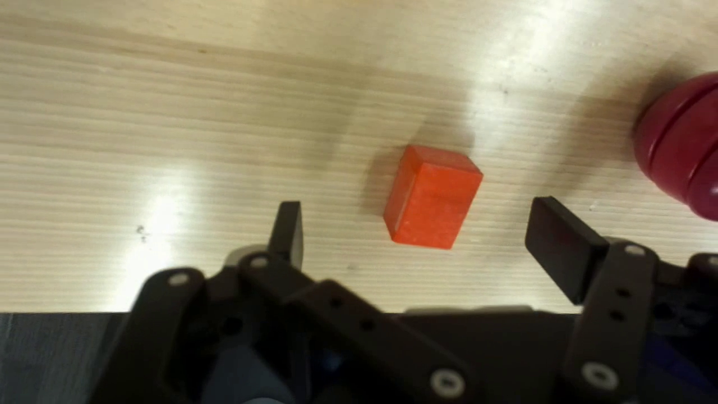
Q1. To reach the dark-red beetroot @ 687,148, does the orange block @ 437,202 need to go left or right, judging by the image?
A1. Right

Q2. Is the orange block @ 437,202 under 60 mm across? (Y/N)
A2. Y

